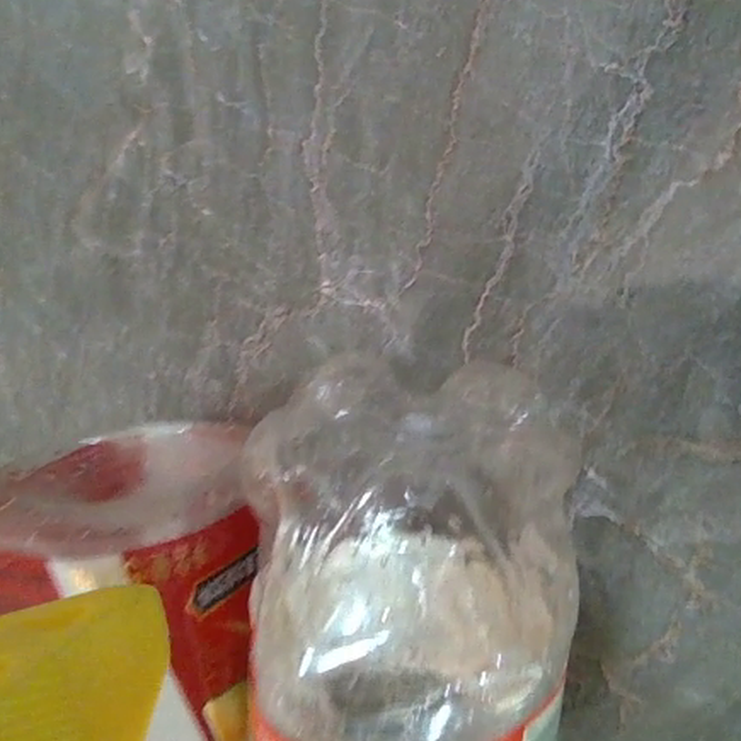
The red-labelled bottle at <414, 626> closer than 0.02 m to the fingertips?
yes

